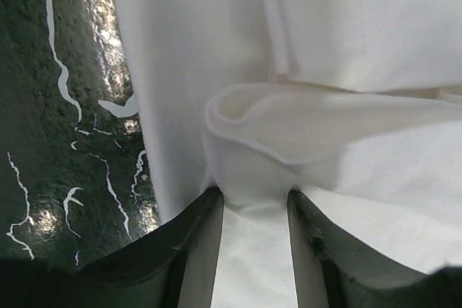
How much do the fingers need to go left or right to get in line with the white cloth at (415,10), in centimeters? Leave out the unit. Use signs: + is right.
4.7
What's the along-axis gap between the gripper tips and the white cloth at (415,10), in centimeters? Leave out the unit.
2.0
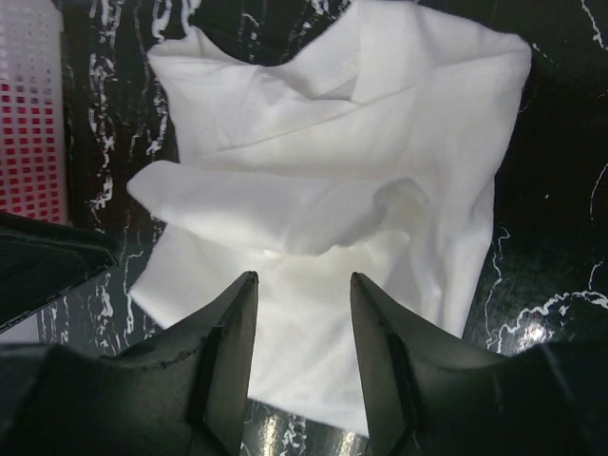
How much do the fingers need to go left or right to get in line with the basket at (28,95), in centimeters? Leave out the unit. Count right as positive.
-28.9
What's the along-axis gap between the gripper tips and the basket at (28,95), in centimeters? Leave out the unit.
27.7
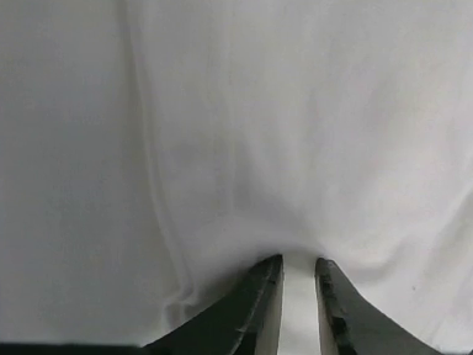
How much do the fingers need to go left or right to get in line with the white cloth at (336,89), in centimeters? Leave out the unit. Positive means right.
1.1
What's the along-axis gap between the gripper tips and the white cloth at (336,89), in centimeters? Leave out the unit.
2.4
